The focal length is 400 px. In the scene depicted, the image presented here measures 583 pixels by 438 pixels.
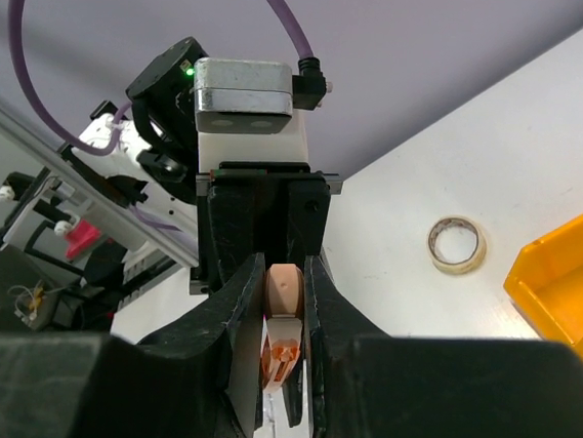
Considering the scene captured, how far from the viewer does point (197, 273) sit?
0.257 m

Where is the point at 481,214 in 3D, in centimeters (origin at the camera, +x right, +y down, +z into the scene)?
(29.4, -0.6, 61.4)

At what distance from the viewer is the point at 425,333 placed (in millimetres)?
551

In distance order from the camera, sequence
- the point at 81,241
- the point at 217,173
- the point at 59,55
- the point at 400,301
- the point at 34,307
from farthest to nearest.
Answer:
1. the point at 34,307
2. the point at 81,241
3. the point at 59,55
4. the point at 400,301
5. the point at 217,173

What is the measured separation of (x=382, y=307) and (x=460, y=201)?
217 mm

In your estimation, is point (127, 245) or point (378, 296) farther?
point (127, 245)

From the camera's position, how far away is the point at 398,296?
2.010ft

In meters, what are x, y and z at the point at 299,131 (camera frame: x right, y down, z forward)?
(0.004, -0.046, 0.210)

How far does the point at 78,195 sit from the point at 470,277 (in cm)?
91.0

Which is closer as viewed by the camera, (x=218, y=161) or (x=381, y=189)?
(x=218, y=161)

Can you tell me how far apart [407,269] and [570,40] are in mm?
541

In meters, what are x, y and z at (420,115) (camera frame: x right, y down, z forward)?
(0.276, -0.221, 0.846)

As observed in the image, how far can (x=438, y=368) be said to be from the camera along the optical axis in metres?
0.032

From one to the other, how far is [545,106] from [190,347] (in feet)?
2.559

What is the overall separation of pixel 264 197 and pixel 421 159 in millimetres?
620

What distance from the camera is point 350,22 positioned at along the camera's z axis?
713mm

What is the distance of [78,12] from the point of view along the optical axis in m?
0.632

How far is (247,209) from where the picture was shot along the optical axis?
0.200 m

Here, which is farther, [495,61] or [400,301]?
[495,61]

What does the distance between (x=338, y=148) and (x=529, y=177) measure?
38.4cm

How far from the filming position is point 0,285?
231.3 cm

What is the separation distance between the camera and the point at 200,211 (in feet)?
0.752

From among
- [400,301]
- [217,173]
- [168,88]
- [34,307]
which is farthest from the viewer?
[34,307]
